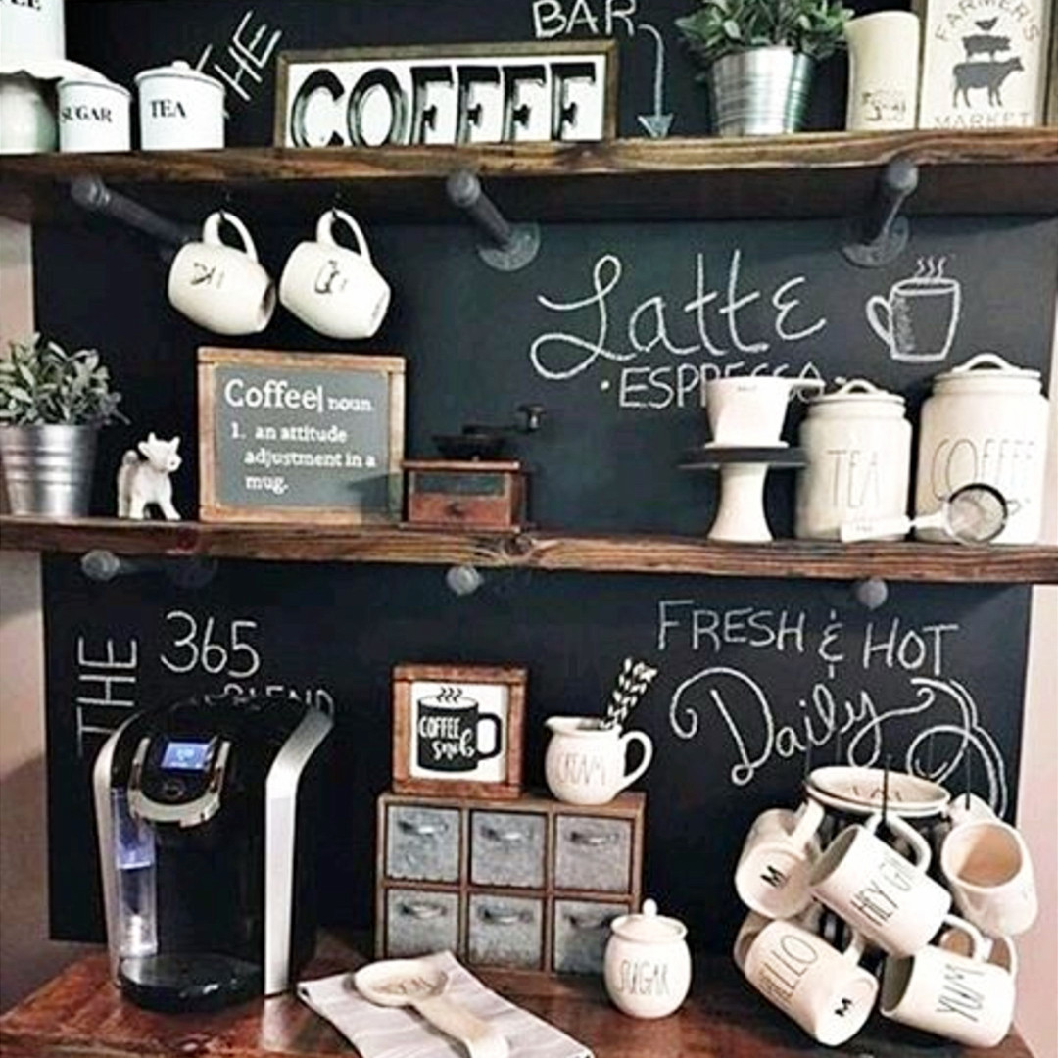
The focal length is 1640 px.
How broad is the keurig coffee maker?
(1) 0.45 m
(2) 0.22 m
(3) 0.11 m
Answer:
2
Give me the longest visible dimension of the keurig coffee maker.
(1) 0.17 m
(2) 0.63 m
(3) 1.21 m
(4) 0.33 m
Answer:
4
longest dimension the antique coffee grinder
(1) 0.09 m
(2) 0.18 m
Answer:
2
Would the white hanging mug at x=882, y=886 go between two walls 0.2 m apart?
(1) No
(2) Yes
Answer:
2
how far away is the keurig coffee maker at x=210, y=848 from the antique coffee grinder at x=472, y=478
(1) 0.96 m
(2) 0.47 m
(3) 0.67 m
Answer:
2
